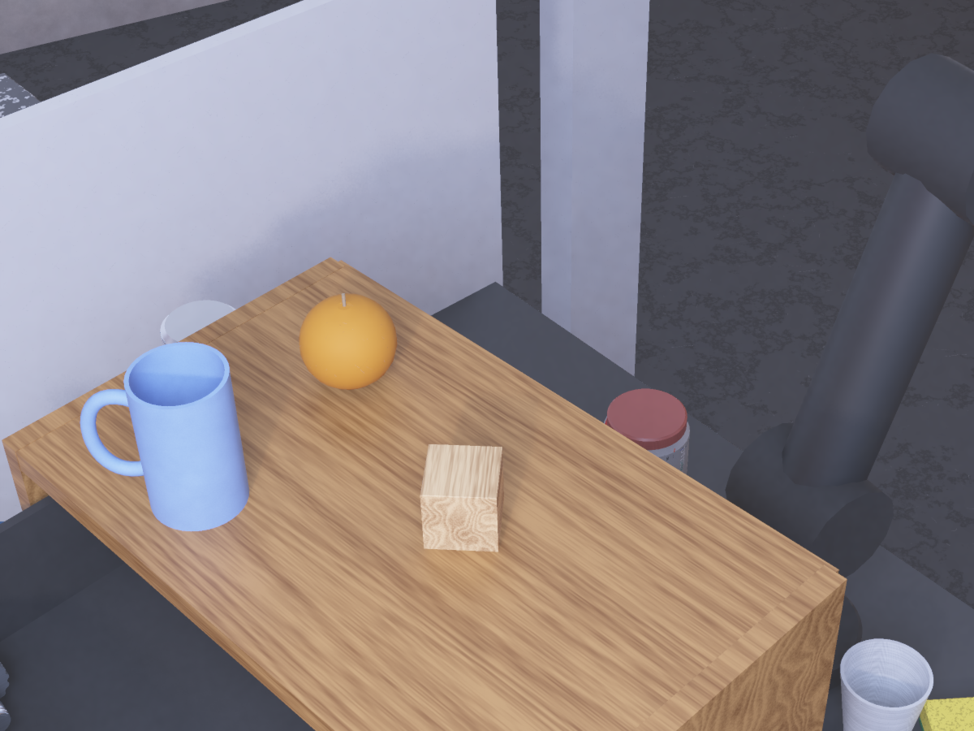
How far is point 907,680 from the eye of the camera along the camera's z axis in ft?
4.747

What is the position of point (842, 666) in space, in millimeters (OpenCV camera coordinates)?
(309, 262, 1421)

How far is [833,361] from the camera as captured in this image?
4.401 ft

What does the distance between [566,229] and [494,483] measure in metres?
1.534

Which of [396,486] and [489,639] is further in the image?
[396,486]

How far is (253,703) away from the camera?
113.3cm

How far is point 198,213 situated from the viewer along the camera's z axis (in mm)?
1643

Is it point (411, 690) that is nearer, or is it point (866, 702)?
point (411, 690)

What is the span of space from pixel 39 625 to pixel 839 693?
72.9 cm

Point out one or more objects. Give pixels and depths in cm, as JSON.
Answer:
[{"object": "mug", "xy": [179, 438], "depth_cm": 102.0}]

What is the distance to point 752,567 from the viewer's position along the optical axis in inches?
40.71

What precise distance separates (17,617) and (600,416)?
31.03 inches

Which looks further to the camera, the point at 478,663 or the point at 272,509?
the point at 272,509

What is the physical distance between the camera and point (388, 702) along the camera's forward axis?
958 mm

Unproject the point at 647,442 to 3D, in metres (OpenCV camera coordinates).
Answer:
(0.153, 0.073, 1.562)

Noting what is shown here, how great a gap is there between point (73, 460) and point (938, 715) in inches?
31.15

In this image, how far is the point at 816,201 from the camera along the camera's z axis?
3.706 metres

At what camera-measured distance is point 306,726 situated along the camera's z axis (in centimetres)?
111.6
